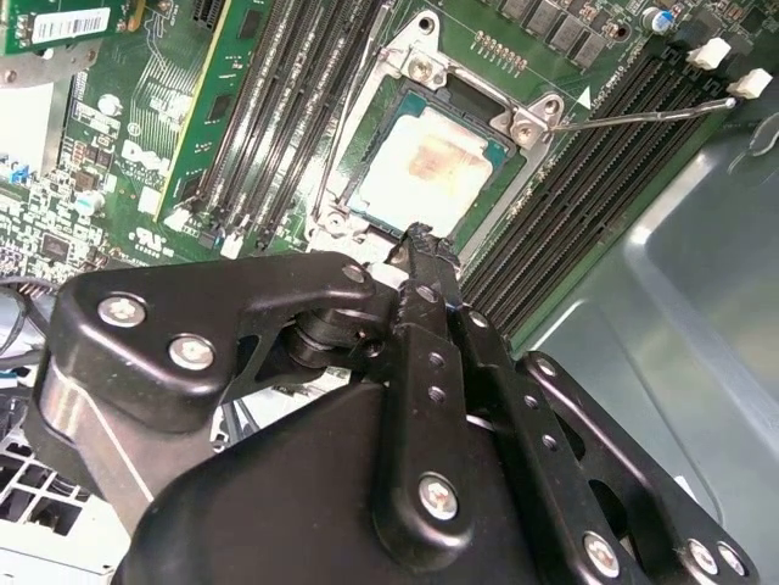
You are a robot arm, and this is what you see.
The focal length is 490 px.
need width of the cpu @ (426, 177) about 4.4 cm
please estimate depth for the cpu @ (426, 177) about 19.1 cm
